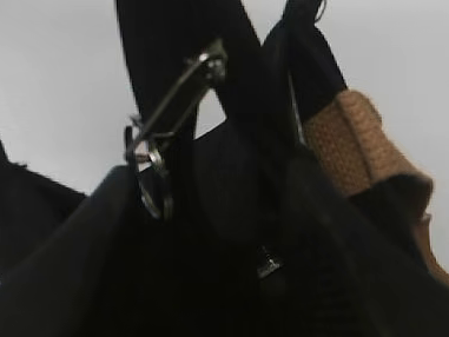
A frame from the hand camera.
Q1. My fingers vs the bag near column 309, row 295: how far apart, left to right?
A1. Right: 16 millimeters

